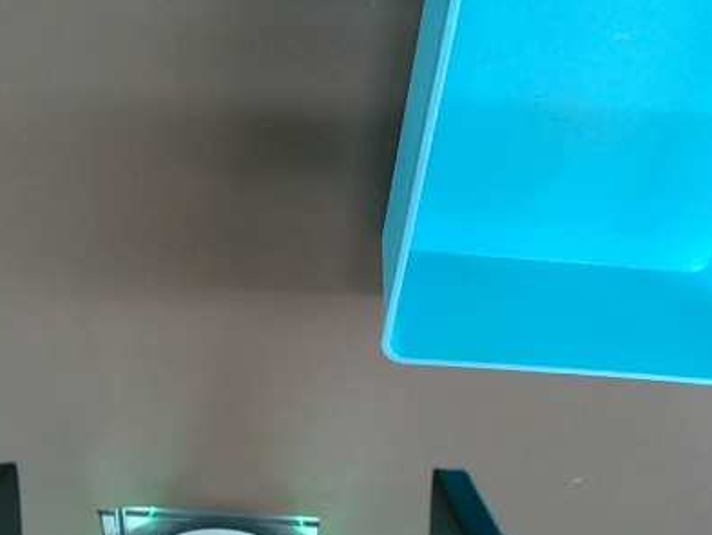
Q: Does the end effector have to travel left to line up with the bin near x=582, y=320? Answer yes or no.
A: no
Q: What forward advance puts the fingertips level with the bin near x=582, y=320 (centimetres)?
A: Counting only the direction the gripper points, the bin near x=582, y=320 is ahead of the jaw tips by 25.2 centimetres.
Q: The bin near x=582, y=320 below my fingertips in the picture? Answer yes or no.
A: No.
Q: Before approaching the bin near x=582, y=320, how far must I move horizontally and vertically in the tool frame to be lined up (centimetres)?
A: The in-plane displacement from the gripper axis to the bin near x=582, y=320 amounts to 19.6 centimetres to the right and 2.3 centimetres down.
